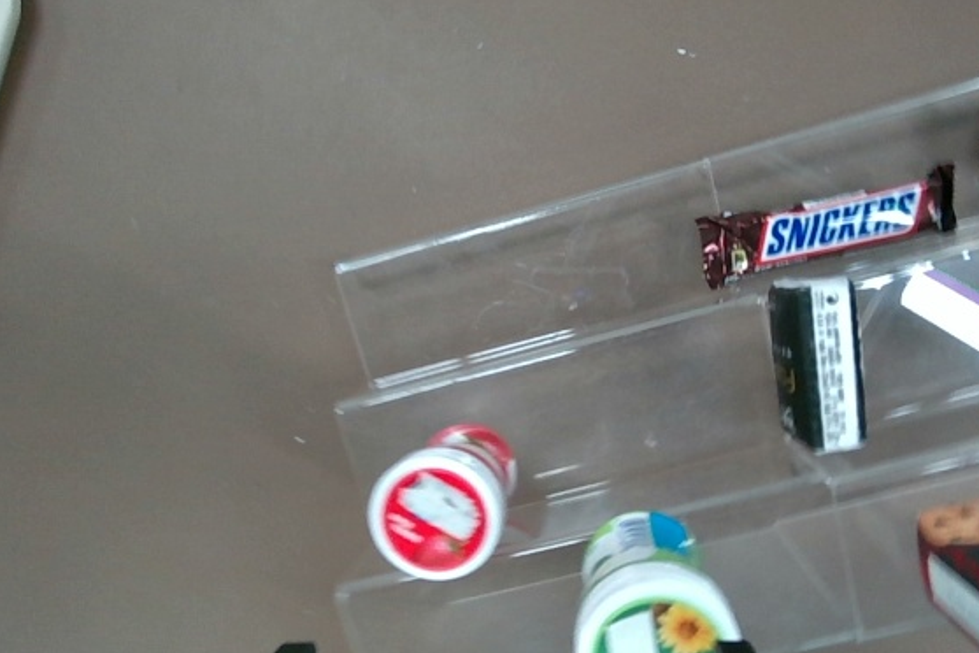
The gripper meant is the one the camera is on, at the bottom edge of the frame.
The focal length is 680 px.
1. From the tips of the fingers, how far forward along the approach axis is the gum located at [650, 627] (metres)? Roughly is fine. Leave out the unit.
0.06
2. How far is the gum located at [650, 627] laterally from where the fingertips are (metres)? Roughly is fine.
0.04 right
